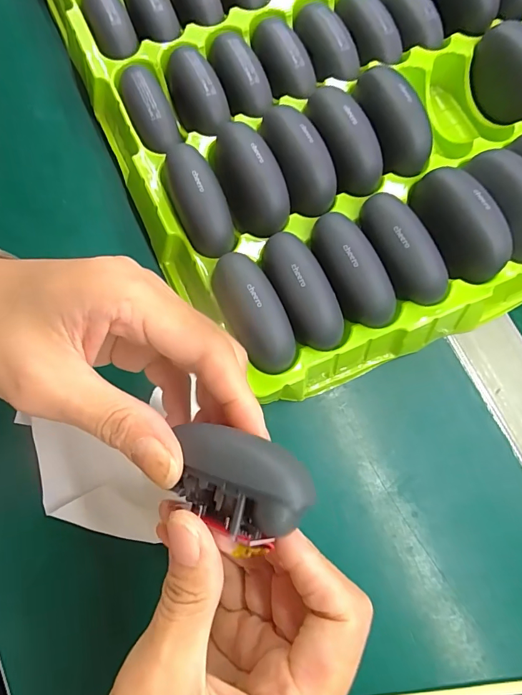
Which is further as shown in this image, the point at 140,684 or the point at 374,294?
the point at 374,294

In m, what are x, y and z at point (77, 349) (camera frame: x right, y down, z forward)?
(-0.067, 0.002, 0.146)

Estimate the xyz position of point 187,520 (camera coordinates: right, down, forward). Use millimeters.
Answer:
(-24, 55, 124)

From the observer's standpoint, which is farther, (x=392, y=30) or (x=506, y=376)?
(x=392, y=30)

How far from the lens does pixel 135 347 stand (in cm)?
18.4

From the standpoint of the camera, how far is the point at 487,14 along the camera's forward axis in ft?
0.957

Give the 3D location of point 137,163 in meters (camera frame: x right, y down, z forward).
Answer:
(-0.074, -0.105, 0.250)

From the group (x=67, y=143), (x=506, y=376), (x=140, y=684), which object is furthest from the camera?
(x=67, y=143)

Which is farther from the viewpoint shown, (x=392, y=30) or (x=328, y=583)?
(x=392, y=30)

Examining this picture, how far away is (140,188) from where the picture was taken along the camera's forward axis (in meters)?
0.252

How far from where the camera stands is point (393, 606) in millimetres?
212

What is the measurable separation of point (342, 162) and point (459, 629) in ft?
0.855

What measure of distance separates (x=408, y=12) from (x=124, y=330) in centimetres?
29.4

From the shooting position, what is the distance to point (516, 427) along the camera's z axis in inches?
9.59

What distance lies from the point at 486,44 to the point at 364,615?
33.0 cm

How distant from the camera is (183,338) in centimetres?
14.7

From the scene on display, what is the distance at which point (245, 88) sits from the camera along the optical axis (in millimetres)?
272

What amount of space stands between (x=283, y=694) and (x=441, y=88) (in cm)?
35.6

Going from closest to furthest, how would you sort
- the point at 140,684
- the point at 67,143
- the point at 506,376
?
1. the point at 140,684
2. the point at 506,376
3. the point at 67,143

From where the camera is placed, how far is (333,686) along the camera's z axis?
115 mm

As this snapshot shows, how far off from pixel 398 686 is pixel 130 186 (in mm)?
320

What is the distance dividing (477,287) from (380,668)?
8.18 inches

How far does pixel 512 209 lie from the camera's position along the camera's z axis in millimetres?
237
